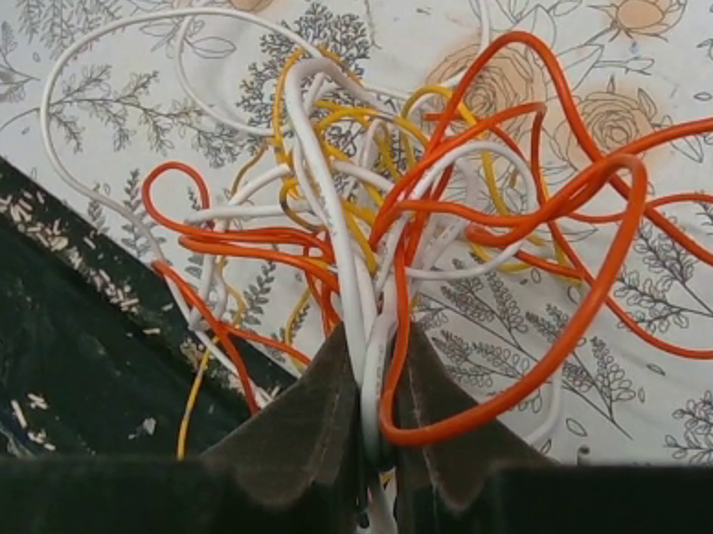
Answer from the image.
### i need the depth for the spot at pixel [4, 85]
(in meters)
The depth is 0.325 meters.

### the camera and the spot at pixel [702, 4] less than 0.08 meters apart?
No

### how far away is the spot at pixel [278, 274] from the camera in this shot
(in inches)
The camera is 9.8 inches from the spot at pixel [278, 274].

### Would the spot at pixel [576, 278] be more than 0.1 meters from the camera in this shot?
Yes

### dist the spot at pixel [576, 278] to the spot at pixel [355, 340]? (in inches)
~4.2 inches

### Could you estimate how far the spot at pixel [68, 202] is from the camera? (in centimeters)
Around 29.7 centimeters.

